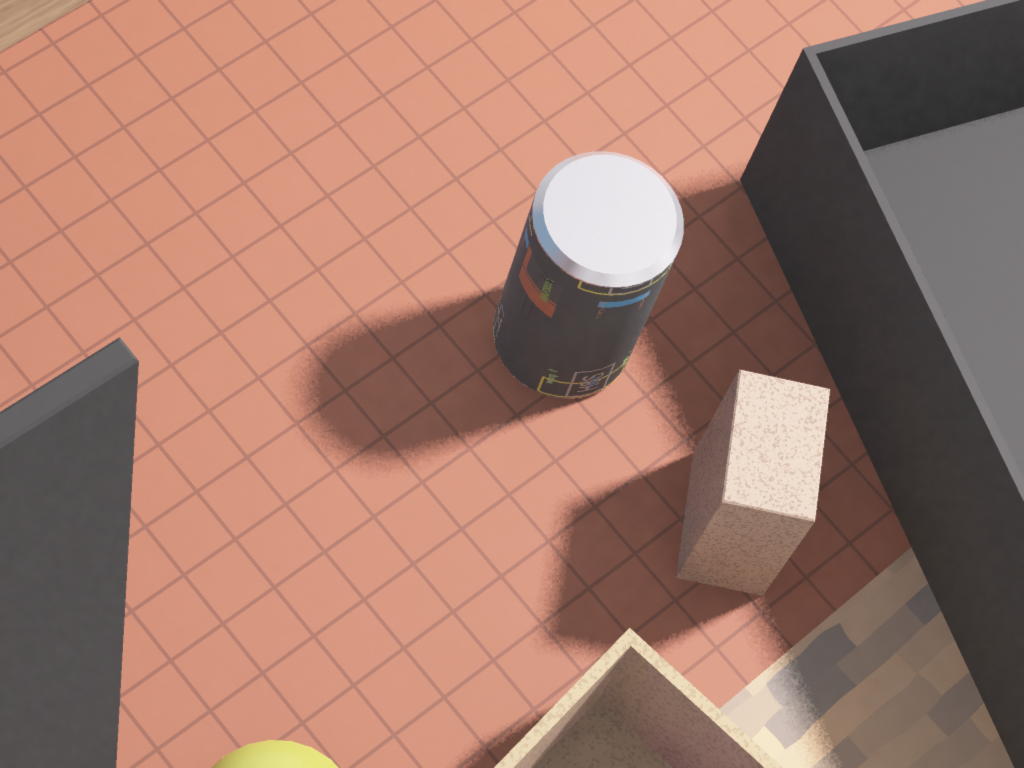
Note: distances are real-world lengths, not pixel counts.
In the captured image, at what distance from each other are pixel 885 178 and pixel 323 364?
29.9cm

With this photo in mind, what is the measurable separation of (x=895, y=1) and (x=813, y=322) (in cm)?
20.1

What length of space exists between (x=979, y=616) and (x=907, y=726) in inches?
2.34

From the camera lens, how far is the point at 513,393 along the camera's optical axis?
1.176m

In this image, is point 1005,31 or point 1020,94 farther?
point 1020,94

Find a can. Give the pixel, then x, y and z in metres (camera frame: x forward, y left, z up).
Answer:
(586, 273), at (1.070, -0.031, 0.047)

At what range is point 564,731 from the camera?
43.10 inches

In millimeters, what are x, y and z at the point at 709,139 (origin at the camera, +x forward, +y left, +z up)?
(1251, -97, 120)

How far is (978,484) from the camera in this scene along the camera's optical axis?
109.1cm

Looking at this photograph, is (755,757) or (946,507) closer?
(755,757)

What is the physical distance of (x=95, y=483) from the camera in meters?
0.671

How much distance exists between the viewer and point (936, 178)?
1.257 m

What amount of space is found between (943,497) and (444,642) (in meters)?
0.230

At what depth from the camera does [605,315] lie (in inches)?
43.18

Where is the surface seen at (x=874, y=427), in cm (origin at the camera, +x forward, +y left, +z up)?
(117.5, -16.8, -2.0)

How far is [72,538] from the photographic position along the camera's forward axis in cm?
69.4

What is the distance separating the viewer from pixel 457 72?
1245 mm

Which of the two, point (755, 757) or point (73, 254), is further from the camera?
point (73, 254)
